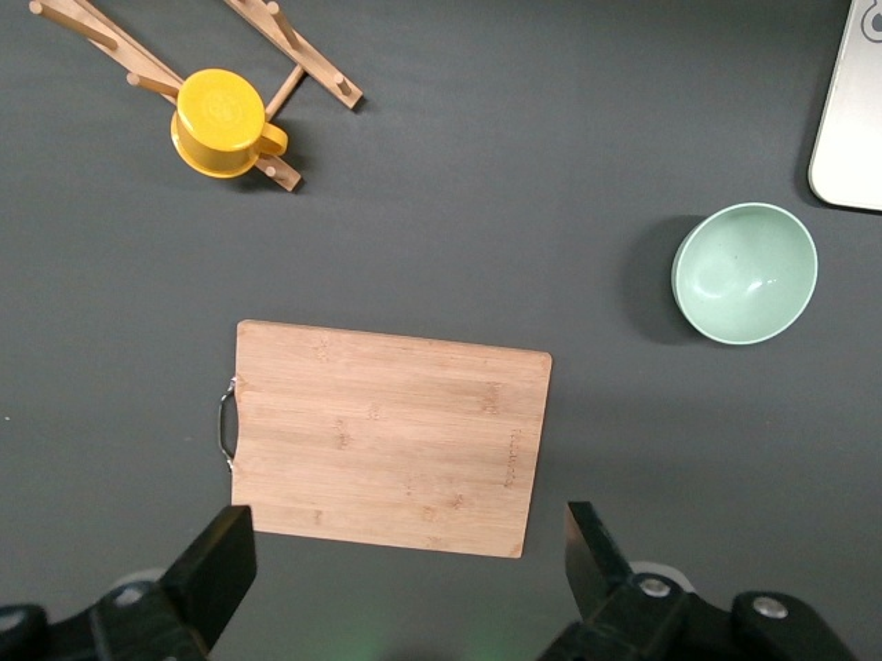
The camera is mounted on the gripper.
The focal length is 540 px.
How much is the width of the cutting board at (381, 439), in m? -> About 0.324 meters
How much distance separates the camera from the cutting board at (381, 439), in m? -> About 0.578 meters
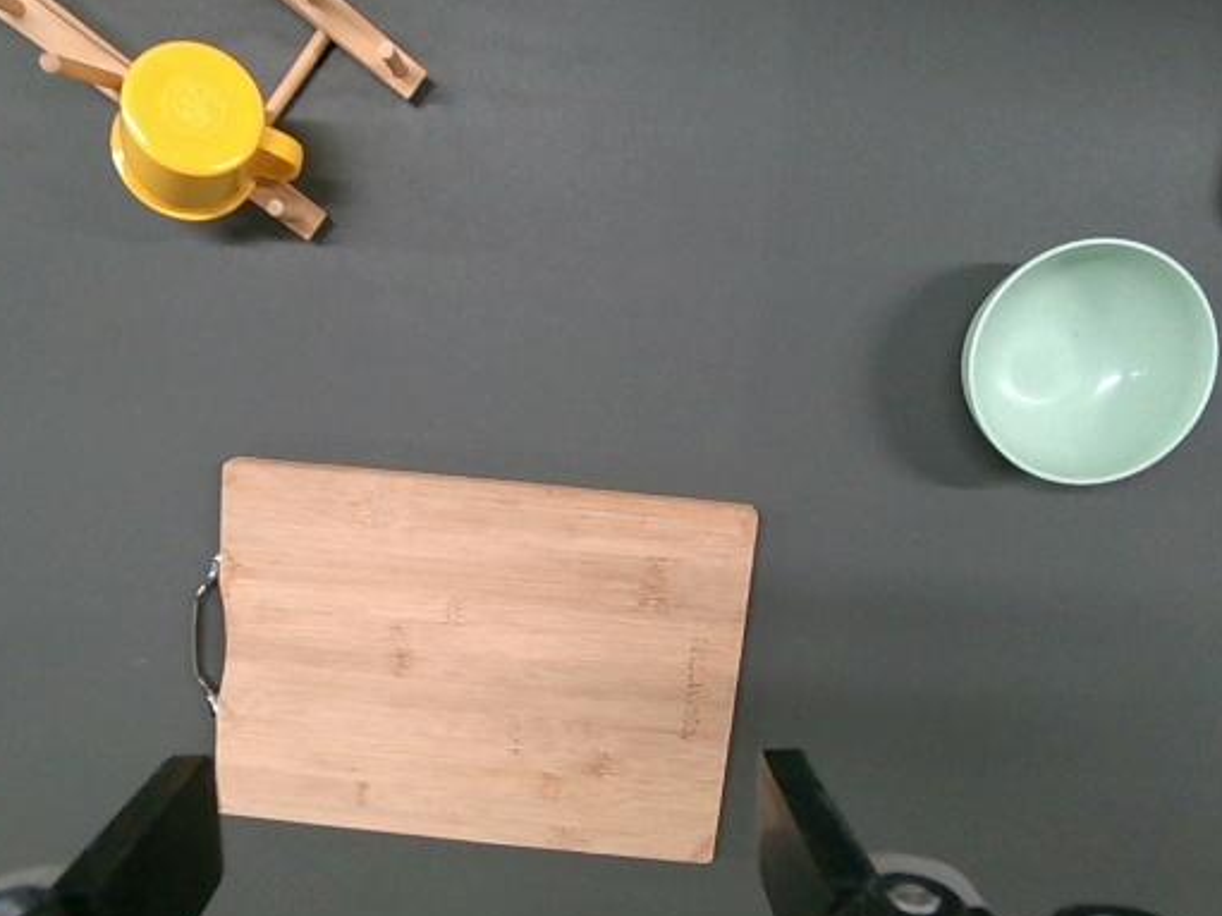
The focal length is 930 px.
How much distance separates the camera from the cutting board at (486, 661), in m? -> About 0.586 meters
